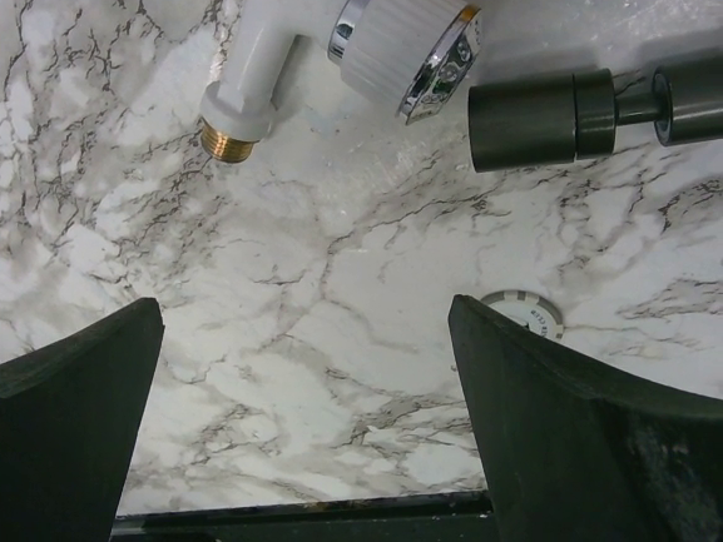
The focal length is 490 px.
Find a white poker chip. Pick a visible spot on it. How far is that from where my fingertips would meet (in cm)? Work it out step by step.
Where the fingertips would meet: pixel (305, 309), depth: about 14.9 cm
White poker chip: pixel (526, 309), depth: about 21.2 cm
Forward = object depth - fingertip depth = 21.2 - 14.9 = 6.3 cm
Right of the fingertips: about 9.3 cm
Down from the fingertips: about 0.9 cm
Distance = sqrt(forward^2 + right^2 + down^2) = sqrt(6.3^2 + 9.3^2 + 0.9^2) = 11.3 cm
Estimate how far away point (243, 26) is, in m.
0.158
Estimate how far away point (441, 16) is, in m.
0.128
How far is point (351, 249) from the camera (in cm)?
22.4
